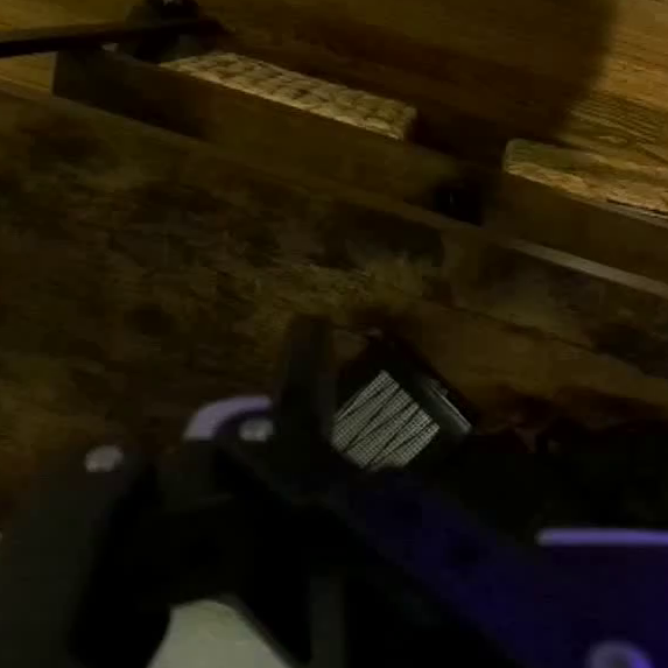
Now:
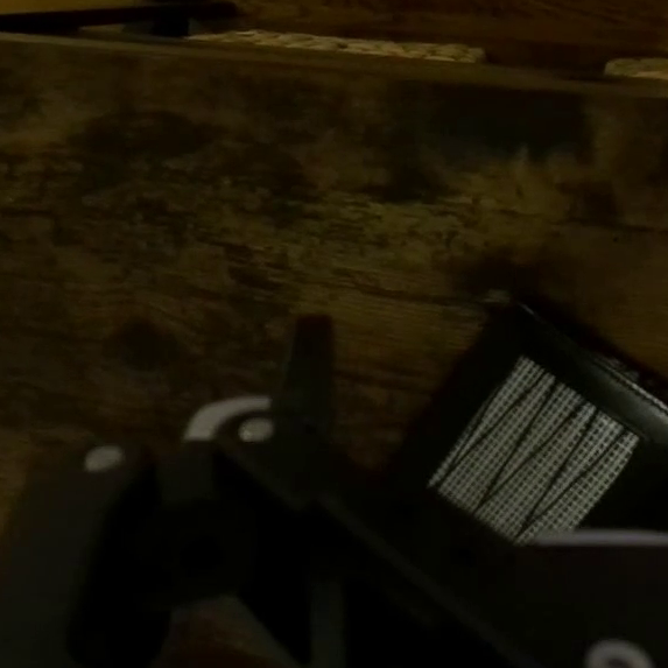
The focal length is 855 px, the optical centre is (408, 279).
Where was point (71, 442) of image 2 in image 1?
[88, 372]
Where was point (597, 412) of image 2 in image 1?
[419, 408]
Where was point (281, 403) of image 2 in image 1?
on the gripper
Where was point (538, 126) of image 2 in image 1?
[414, 242]
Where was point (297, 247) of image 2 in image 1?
[262, 280]
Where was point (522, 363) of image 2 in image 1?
[382, 373]
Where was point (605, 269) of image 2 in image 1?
[439, 328]
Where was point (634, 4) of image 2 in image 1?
[542, 94]
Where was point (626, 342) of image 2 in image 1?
[444, 371]
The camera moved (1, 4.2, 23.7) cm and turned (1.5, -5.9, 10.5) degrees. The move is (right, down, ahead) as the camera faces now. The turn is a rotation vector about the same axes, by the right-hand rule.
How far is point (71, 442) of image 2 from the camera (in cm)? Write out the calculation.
In image 1: (88, 372)
Lens distortion: small
Corrected for the turn = (88, 372) rotated by (-1.5, 5.9, -10.5) degrees = (207, 439)
Disparity in x = 207 − 71 = 136 px
Pixels from centre = 207 − 408 = -201 px
Depth = (focal length × move right − pixels from centre × move ahead) ÷ disparity = (855 × 1 − (-201) × 23.7) ÷ 136 = (855 − (-4763.7)) ÷ 136 = 5618.7 ÷ 136 = 41.3 cm
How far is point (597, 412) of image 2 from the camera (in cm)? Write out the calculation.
In image 1: (419, 408)
Lens distortion: small
Corrected for the turn = (419, 408) rotated by (-1.5, 5.9, -10.5) degrees = (533, 420)
Disparity in x = 533 − 597 = -64 px
Pixels from centre = 533 − 408 = 125 px
Depth = (focal length × move right − pixels from centre × move ahead) ÷ disparity = (855 × 1 − 125 × 23.7) ÷ (-64) = (855 − 2962.5) ÷ (-64) = -2107.5 ÷ (-64) = 32.9 cm
